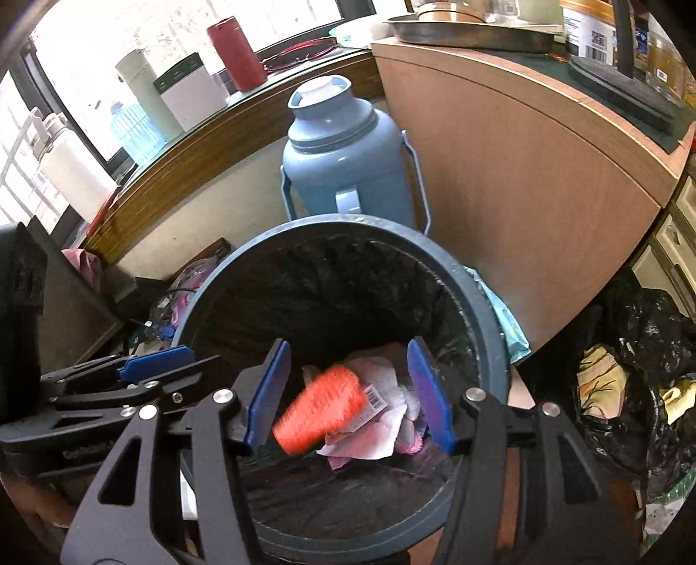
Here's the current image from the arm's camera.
Q1. is the surface at (x=204, y=102) behind the surface at (x=469, y=482) depth-wise
A1. Yes.

Q2. Along the viewing direction, how far away is the surface at (x=332, y=394)? Give it in m.
A2. 0.248 m.

Q3. camera to the surface at (x=556, y=165) distance pls
Give it in m.
A3. Roughly 0.147 m from the viewpoint.

Q4. I want to know how far the surface at (x=465, y=433) is from the camera. Give it in m.
A4. 0.062 m.

